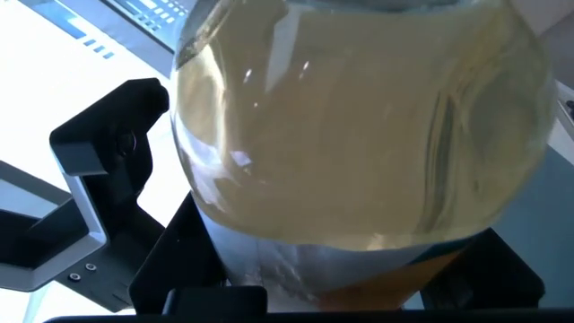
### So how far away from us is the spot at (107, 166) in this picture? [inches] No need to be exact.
Around 5 inches.

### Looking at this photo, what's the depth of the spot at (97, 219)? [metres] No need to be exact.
That's 0.16 metres.

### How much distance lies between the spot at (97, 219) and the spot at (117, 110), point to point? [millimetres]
roughly 63 millimetres

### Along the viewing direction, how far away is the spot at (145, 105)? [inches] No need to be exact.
Somewhere near 6 inches.

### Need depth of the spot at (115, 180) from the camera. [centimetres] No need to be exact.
15 centimetres from the camera.

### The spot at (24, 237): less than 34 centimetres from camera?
yep

